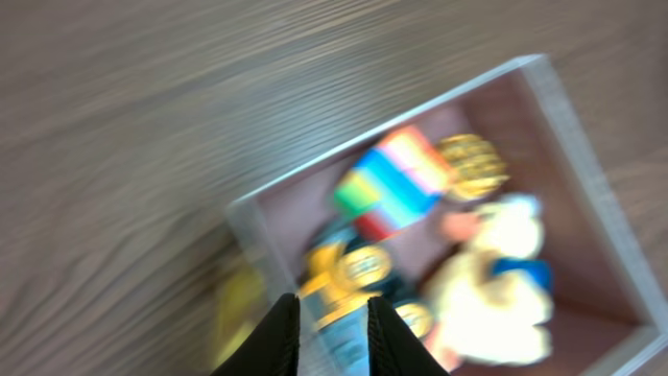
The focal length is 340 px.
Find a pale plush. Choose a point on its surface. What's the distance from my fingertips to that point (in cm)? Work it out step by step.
Where the fingertips would meet: at (332, 309), depth ≈ 9.5 cm
Pale plush: at (491, 308), depth ≈ 22.0 cm
Forward = object depth - fingertip depth = 22.0 - 9.5 = 12.5 cm
Right of the fingertips ≈ 10.2 cm
Down from the fingertips ≈ 4.5 cm
Total distance = √(forward² + right² + down²) = √(12.5² + 10.2² + 4.5²) = 16.7 cm
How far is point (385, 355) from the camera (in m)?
0.067
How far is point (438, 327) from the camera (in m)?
0.232
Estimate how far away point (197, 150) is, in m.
0.251
